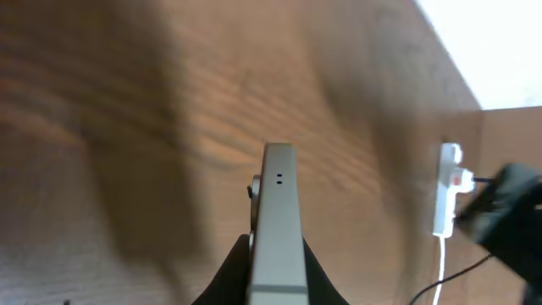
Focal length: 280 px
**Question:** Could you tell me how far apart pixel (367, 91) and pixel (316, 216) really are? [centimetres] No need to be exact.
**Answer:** I'd say 19 cm.

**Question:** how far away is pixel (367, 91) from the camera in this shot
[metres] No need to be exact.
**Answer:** The depth is 0.38 m.

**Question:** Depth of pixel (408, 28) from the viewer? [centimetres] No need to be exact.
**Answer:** The depth is 47 cm.

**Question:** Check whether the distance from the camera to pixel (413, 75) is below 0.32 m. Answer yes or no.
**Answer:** no

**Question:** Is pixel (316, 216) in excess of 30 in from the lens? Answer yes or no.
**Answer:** no

